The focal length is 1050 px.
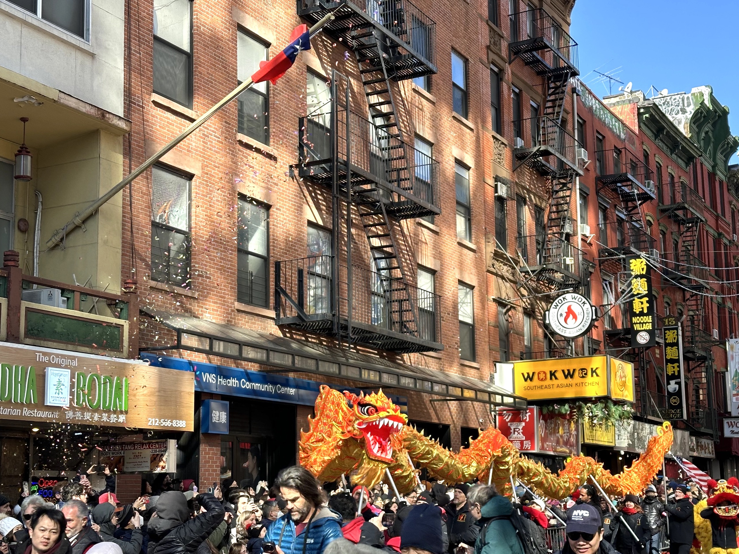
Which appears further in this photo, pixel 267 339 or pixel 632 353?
pixel 632 353

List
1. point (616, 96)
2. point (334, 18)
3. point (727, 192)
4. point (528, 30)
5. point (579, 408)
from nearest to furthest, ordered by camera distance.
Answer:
point (334, 18) → point (579, 408) → point (528, 30) → point (616, 96) → point (727, 192)

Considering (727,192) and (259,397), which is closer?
(259,397)

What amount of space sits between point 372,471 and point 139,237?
6138mm

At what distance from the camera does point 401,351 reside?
23340mm

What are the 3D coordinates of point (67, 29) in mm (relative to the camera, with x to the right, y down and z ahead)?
(-4408, -3615, 15349)

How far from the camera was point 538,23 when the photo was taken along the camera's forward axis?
113 feet

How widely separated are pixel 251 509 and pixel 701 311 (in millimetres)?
41263

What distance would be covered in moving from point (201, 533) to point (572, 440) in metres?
21.9

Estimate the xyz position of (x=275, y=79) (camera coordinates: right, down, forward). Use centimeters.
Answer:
(-142, -298, 1586)

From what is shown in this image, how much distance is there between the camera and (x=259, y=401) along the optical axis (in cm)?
1953

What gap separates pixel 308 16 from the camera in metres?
21.5

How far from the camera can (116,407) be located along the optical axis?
559 inches

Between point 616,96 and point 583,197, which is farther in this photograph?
point 616,96

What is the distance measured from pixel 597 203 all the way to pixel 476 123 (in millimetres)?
10386

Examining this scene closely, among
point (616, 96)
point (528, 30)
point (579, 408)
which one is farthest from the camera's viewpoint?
point (616, 96)

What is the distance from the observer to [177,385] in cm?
1541

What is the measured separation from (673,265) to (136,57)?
3404cm

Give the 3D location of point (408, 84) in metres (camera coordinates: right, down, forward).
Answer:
(0.93, -4.61, 25.20)

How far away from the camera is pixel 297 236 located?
810 inches

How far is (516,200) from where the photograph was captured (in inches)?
1226

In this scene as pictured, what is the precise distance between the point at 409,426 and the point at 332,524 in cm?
645

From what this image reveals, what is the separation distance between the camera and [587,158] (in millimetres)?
36546
